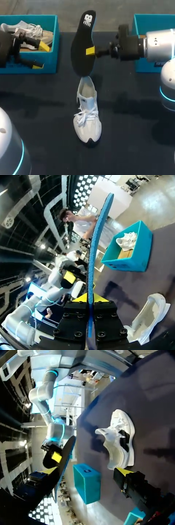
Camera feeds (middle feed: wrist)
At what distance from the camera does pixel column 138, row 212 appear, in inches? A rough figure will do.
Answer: Pixel column 138, row 212 sits 88 inches from the camera.
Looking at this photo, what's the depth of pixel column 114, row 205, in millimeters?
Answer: From the lens, pixel column 114, row 205 is about 3933 millimeters away.
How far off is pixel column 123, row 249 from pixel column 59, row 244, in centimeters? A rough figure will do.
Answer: The actual distance between pixel column 59, row 244 and pixel column 123, row 249 is close to 704 centimeters.
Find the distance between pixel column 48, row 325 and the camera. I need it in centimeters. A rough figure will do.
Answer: Pixel column 48, row 325 is at a depth of 177 centimeters.
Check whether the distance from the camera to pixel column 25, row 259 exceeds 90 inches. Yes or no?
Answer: Yes.
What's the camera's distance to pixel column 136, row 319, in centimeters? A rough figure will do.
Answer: Looking through the camera, pixel column 136, row 319 is about 16 centimeters away.
